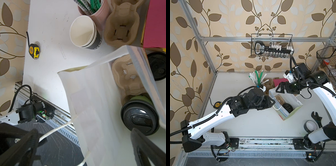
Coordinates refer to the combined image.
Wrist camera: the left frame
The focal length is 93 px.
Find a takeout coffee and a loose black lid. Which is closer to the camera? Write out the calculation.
Takeout coffee: pixel (139, 116), depth: about 25.4 cm
Loose black lid: pixel (160, 68), depth: about 29.4 cm
Depths: 25.4 < 29.4
Answer: takeout coffee
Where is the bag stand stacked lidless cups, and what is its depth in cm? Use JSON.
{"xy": [83, 33], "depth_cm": 29.9}
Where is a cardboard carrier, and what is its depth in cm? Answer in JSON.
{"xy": [127, 77], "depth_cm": 33.1}
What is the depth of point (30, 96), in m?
0.60
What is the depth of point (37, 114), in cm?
55.9
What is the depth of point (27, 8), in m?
0.64
